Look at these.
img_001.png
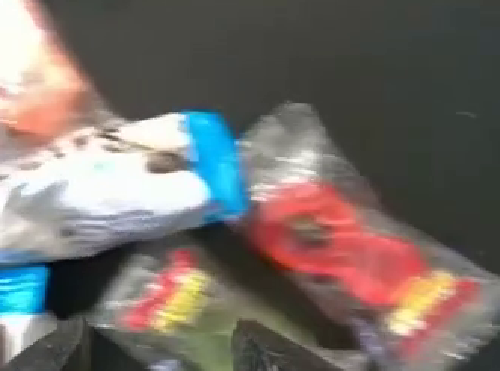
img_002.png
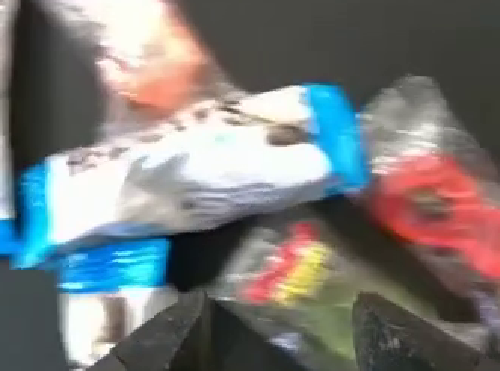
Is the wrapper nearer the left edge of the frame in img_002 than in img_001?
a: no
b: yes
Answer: a
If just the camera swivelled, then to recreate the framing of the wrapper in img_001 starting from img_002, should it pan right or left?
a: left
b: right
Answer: b
